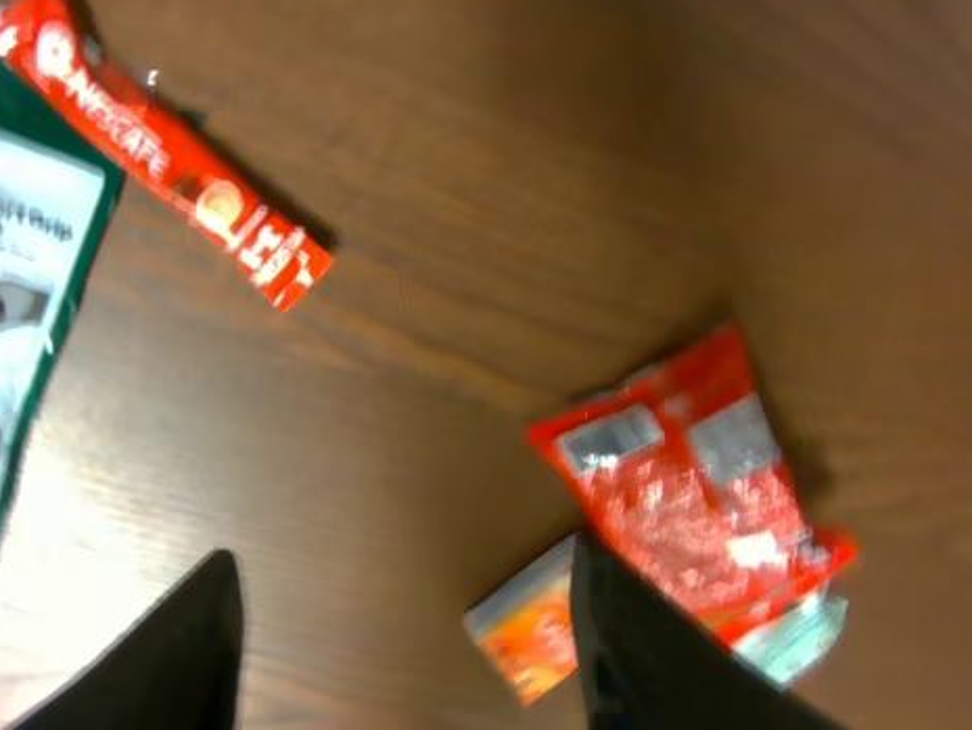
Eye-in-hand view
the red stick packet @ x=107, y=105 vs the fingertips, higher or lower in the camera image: Higher
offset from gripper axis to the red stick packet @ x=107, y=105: Left 11.4 cm; up 4.8 cm
